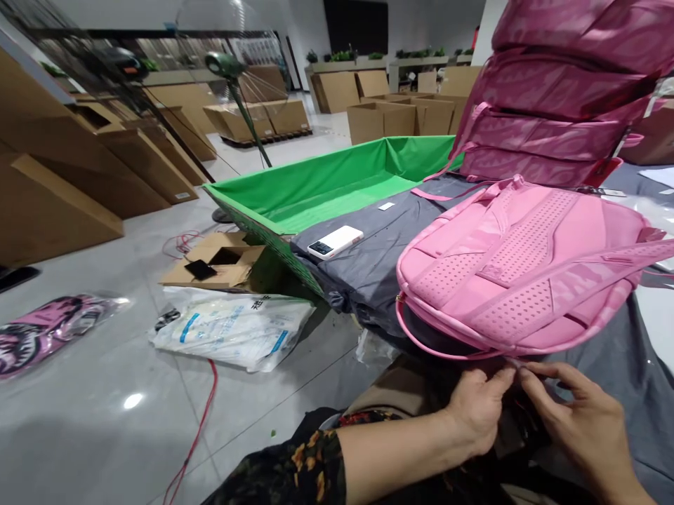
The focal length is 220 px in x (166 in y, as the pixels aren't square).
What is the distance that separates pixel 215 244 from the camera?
1305 millimetres

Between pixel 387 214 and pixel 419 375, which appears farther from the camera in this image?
pixel 387 214

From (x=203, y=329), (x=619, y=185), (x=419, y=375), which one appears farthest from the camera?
(x=203, y=329)

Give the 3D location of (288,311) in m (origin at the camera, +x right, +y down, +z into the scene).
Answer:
(-0.215, 0.365, 1.082)

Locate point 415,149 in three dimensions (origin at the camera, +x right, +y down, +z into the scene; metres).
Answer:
(0.694, -1.215, 1.866)

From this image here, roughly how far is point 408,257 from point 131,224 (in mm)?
3023

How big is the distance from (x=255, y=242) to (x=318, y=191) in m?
1.113

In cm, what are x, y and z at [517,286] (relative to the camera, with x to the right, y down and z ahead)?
(24.7, 6.2, 26.4)

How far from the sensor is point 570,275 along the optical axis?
10.02 inches

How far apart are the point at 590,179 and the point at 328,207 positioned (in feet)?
5.700

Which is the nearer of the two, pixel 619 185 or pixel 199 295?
pixel 619 185

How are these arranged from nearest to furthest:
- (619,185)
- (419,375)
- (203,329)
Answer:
(419,375), (619,185), (203,329)

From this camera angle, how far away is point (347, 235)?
1.936 feet

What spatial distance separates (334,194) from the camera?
2.186 meters

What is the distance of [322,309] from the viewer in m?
1.202

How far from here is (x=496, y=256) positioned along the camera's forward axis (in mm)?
334

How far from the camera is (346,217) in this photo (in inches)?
27.65

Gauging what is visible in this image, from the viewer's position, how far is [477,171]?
75.8cm

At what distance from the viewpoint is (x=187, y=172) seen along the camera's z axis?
2.634 meters

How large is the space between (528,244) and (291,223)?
5.143 feet

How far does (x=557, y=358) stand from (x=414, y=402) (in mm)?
255

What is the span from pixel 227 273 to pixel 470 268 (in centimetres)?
107.9
